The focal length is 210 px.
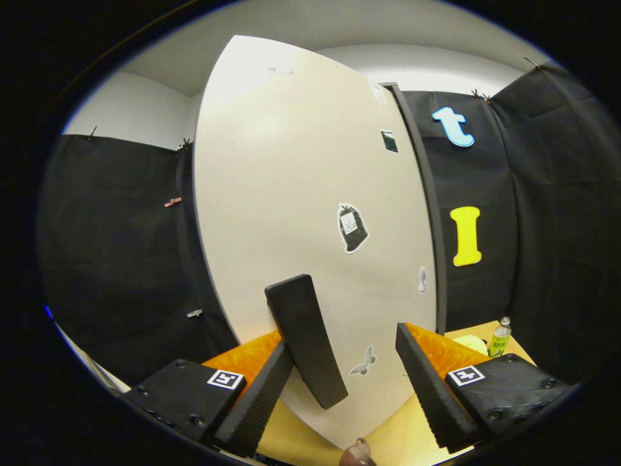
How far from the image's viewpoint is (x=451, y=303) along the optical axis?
0.85 meters

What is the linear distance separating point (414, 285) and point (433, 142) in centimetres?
88.8

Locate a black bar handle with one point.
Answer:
(305, 340)

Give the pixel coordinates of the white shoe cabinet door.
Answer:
(288,194)

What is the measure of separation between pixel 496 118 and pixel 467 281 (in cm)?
106.2

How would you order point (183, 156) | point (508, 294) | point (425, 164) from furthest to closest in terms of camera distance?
point (183, 156), point (508, 294), point (425, 164)

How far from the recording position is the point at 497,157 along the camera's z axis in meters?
0.69

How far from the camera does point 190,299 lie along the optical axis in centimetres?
96.2

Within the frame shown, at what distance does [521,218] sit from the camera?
2.173 feet

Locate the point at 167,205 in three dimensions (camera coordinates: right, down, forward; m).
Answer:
(-0.803, -0.180, 0.979)

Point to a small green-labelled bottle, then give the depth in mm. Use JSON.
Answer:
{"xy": [499, 336], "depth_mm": 373}

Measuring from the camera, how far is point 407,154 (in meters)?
0.31

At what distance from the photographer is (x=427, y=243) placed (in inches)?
12.30

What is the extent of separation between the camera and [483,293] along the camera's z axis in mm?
790

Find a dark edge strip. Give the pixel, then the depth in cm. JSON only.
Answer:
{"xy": [428, 193], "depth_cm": 33.1}

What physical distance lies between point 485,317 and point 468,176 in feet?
2.92

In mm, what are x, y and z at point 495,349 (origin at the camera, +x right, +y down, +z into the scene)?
(567, 427, 373)

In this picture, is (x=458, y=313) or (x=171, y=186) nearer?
(x=458, y=313)

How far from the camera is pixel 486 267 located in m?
0.78

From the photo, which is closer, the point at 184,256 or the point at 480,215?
the point at 480,215

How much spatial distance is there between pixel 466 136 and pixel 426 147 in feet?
0.82
